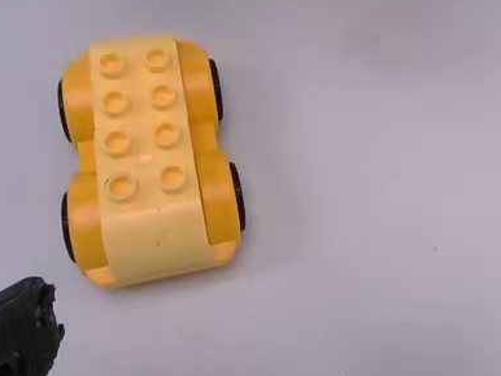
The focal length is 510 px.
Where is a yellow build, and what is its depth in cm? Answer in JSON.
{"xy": [151, 209], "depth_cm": 16.0}
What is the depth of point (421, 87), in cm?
24.5
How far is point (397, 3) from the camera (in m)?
0.269
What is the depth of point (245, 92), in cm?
23.1
